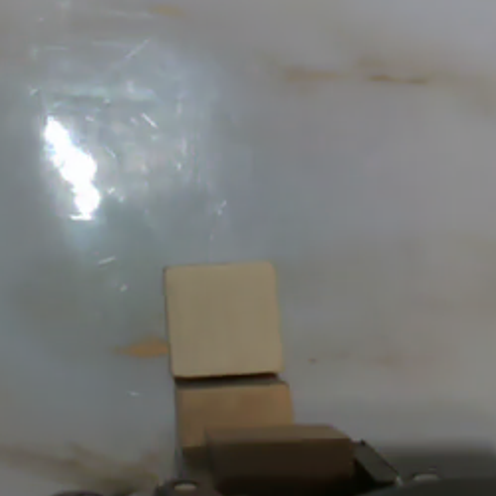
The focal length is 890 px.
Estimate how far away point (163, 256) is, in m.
0.27
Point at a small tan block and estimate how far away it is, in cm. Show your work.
Position in the image: (219, 294)
Endpoints: (167, 324), (278, 316)
Span in pixels = sqrt((278 - 167)**2 + (324 - 316)**2) = 111 px
Physical span ~ 2.9 cm
Depth = focal length * physical span / span in pixels = 890 * 2.9 / 111 = 23.3 cm
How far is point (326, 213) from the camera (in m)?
0.26
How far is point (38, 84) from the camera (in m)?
0.27
